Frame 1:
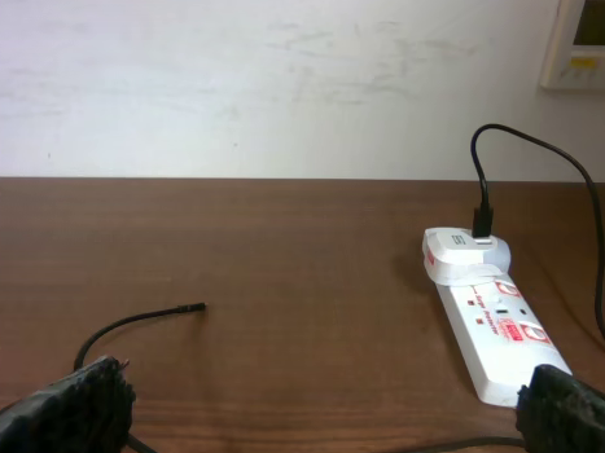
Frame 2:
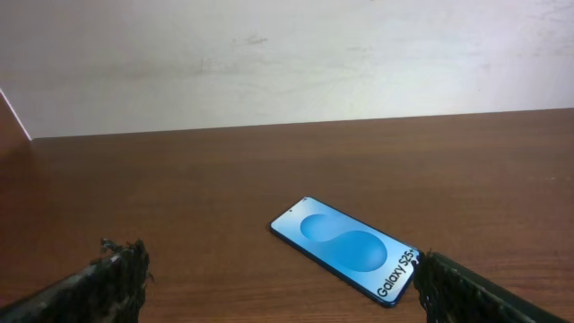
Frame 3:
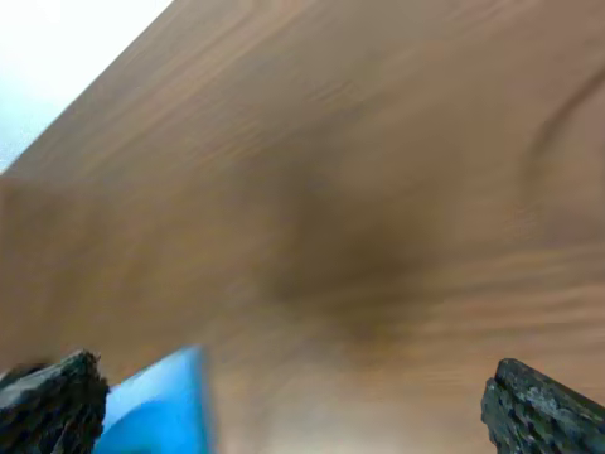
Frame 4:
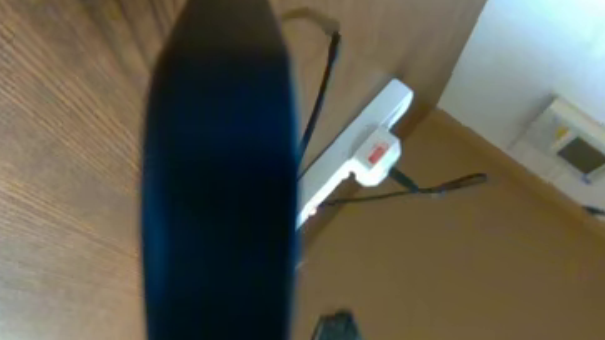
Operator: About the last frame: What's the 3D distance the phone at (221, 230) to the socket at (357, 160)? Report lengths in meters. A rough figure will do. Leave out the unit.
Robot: 0.52
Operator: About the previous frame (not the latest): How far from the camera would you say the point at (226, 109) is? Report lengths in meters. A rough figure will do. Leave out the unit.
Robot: 0.40
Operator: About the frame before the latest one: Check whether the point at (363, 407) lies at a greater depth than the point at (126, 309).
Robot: Nope
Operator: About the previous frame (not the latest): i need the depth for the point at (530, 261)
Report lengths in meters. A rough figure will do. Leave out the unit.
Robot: 0.21
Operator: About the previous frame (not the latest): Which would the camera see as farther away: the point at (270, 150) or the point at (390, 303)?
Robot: point at (270, 150)
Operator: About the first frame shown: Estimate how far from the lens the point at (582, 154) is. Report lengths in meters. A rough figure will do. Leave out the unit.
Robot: 0.60
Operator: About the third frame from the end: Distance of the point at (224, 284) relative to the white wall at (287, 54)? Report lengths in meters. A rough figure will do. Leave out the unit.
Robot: 0.42
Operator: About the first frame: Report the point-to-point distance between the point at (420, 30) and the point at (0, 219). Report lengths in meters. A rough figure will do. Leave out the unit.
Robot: 0.56
